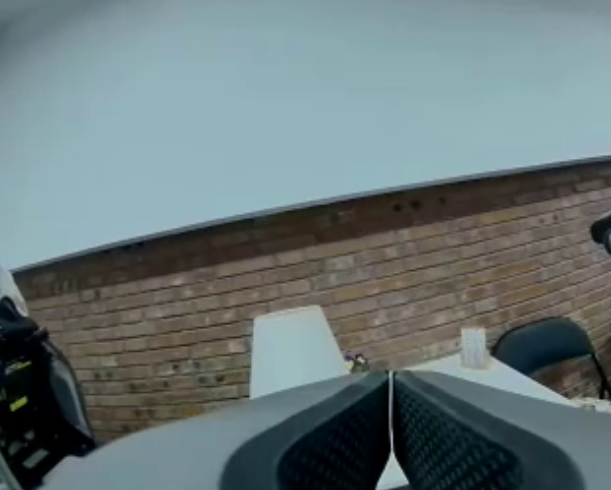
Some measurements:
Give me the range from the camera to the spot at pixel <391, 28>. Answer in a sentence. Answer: The depth at the spot at pixel <391, 28> is 1031 mm.
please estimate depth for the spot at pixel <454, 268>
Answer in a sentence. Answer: The picture puts the spot at pixel <454, 268> at a depth of 1061 mm.
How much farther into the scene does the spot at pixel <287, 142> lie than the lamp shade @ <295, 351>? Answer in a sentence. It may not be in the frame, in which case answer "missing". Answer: Subtracting the depth of the lamp shade @ <295, 351> from that of the spot at pixel <287, 142> gives 474 mm.
